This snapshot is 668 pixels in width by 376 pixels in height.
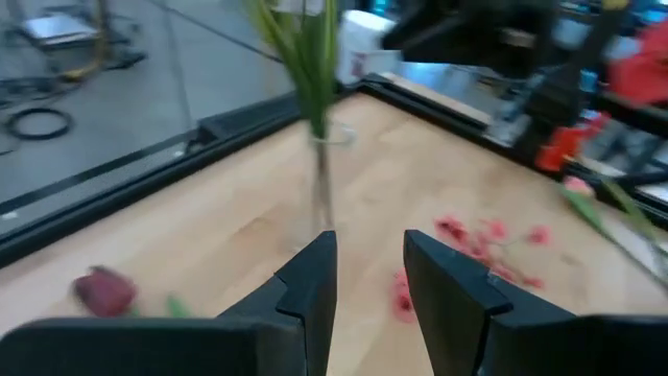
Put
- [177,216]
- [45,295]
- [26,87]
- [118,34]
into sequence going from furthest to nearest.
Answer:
[118,34]
[26,87]
[177,216]
[45,295]

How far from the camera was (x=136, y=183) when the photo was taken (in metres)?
0.39

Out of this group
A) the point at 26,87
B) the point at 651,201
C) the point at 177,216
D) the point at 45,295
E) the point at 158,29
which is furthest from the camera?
the point at 158,29

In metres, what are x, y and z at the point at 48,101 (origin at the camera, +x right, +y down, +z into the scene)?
(-1.705, -0.532, 1.977)

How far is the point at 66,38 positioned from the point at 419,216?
2.93 m

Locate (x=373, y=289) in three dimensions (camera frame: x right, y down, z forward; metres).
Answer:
(0.039, 0.106, 0.365)

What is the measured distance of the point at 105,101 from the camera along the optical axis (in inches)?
82.53

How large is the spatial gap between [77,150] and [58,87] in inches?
28.98

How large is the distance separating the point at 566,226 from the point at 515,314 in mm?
583

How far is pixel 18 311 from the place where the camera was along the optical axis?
27.5cm

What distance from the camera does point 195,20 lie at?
11.889ft

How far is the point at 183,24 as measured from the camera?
11.244ft

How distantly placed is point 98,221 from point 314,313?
1.253 feet

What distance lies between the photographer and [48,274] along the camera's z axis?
303 millimetres

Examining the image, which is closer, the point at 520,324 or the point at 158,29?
the point at 520,324

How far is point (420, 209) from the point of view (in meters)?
0.49

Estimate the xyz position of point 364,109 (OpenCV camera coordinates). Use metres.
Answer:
(0.058, -0.172, 0.706)

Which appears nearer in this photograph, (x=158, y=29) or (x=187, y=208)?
(x=187, y=208)

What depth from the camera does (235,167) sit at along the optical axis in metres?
0.47

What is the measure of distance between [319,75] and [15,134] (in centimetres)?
220.1

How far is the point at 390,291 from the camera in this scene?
367 millimetres

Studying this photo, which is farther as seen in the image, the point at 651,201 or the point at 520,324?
the point at 651,201

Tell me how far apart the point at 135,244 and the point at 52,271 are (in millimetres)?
68
